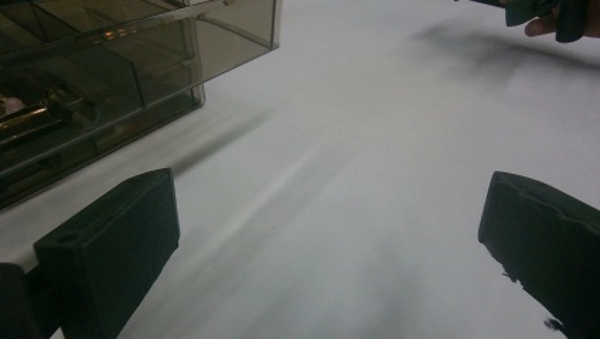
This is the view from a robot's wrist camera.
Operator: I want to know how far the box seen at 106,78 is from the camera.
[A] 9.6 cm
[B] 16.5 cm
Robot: A
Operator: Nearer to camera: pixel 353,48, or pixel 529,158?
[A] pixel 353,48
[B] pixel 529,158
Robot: B
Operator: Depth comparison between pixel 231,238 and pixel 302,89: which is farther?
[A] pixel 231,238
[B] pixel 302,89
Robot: B
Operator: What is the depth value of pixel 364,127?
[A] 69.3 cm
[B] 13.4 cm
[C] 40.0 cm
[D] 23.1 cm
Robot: D
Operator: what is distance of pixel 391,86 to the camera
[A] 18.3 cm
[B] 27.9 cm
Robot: B
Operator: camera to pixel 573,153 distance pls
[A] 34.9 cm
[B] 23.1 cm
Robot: B
